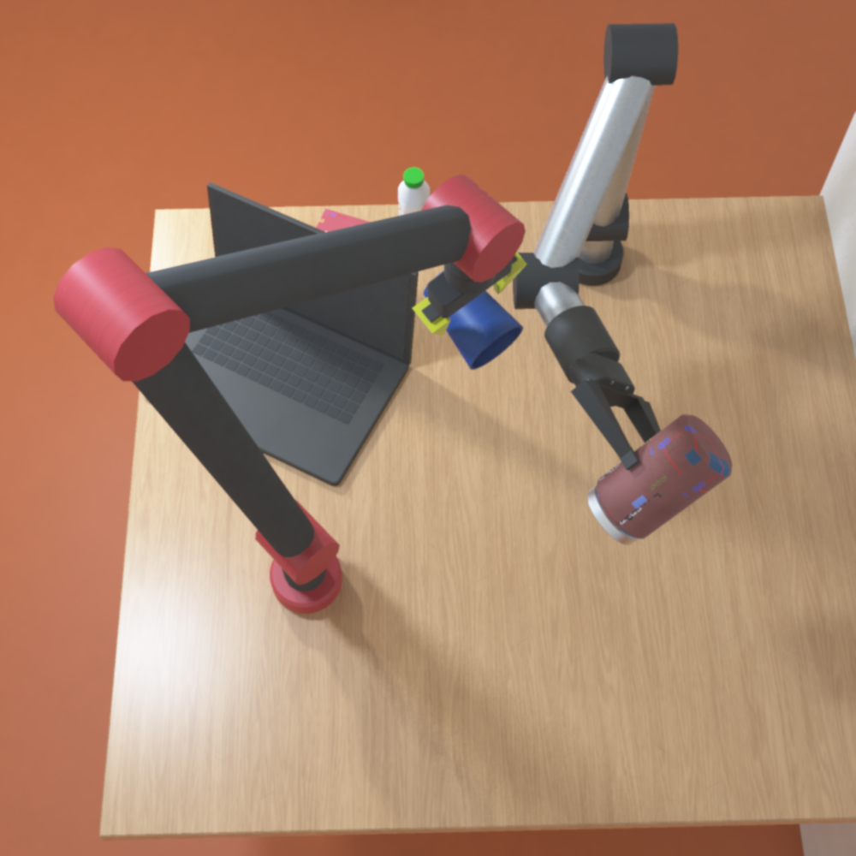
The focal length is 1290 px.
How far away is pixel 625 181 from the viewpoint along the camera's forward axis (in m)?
1.75

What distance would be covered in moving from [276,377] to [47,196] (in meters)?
1.25

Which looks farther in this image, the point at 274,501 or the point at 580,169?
the point at 580,169

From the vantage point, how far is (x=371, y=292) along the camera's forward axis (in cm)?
180.7

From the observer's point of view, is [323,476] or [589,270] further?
[589,270]

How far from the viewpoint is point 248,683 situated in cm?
169.6

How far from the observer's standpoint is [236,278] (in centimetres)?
106.4

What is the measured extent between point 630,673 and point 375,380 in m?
0.55

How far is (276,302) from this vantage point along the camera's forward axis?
3.603ft

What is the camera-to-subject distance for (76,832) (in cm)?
225.6

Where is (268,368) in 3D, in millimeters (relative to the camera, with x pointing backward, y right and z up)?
(-1896, -234, 87)

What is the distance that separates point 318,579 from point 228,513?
0.619 feet

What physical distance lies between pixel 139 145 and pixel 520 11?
969mm

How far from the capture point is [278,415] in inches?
73.31

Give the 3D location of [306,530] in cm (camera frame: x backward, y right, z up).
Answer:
(-155.9, -14.7, -12.3)

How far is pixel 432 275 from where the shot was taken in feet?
6.51
